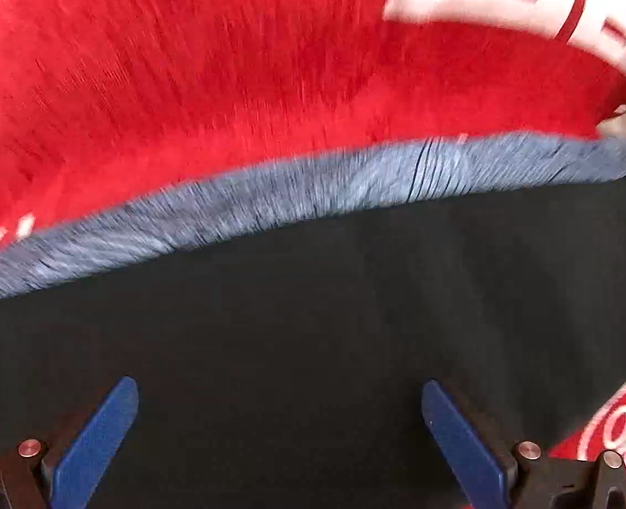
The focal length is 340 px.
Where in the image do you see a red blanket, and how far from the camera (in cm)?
(175, 66), 10.8 cm

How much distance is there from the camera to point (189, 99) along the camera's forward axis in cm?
12.5

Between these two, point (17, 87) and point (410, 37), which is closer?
point (17, 87)

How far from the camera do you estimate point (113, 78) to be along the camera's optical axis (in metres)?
0.102

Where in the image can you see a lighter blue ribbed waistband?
[252, 198]

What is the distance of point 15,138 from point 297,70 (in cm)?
12.8

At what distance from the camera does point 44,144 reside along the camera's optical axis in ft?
0.367

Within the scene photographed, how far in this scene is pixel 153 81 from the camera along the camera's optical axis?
11.0 cm

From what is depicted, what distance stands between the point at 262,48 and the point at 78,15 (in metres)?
0.071

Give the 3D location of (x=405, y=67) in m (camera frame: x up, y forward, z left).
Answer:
(0.087, 0.138, -0.044)

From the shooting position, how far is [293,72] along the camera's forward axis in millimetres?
128

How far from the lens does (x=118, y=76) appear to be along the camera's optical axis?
102mm

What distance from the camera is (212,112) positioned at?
13.5 cm

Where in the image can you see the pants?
(275, 342)

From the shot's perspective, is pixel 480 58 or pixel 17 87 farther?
pixel 480 58

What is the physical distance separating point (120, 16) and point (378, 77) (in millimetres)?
111

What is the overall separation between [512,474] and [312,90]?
0.155m

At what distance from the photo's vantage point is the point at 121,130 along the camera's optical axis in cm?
12.5

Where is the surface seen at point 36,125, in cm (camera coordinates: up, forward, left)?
(5.8, 10.2, 11.5)
